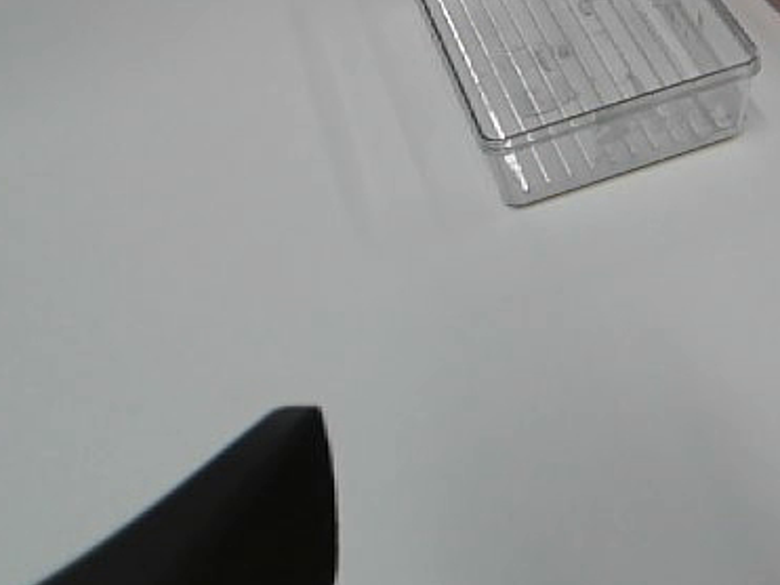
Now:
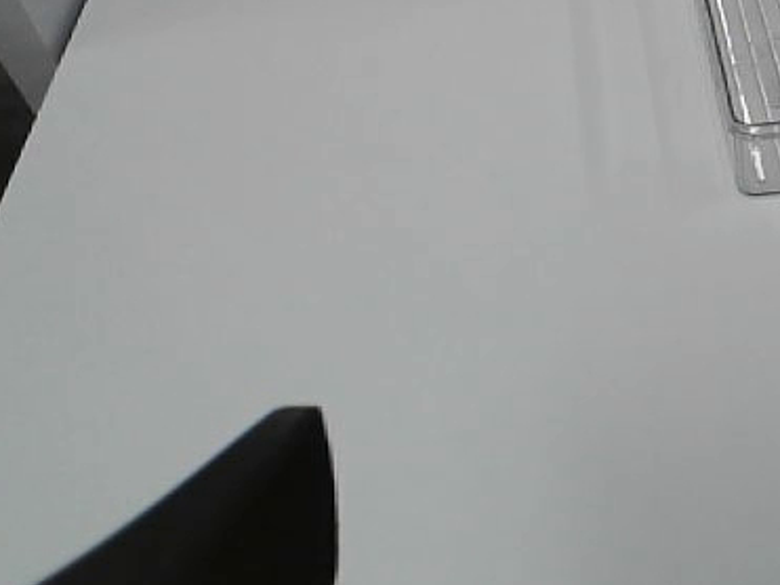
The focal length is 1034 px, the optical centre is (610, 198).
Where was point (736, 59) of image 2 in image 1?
[479, 78]
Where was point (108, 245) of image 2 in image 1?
out of view
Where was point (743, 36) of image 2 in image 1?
[481, 54]
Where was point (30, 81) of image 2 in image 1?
out of view
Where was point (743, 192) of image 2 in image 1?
[511, 206]
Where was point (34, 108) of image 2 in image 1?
out of view
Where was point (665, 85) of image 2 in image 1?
[413, 116]
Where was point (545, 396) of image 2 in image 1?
[349, 458]
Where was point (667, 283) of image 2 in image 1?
[452, 312]
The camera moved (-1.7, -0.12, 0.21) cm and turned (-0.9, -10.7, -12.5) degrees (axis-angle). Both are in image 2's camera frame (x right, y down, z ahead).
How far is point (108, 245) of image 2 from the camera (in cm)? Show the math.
Same point in image 1: out of view, so can't triangulate
Depth by eye ≈ 47.2 cm
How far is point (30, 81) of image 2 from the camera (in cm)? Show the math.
Same point in image 1: out of view, so can't triangulate
Depth by eye ≈ 58.4 cm
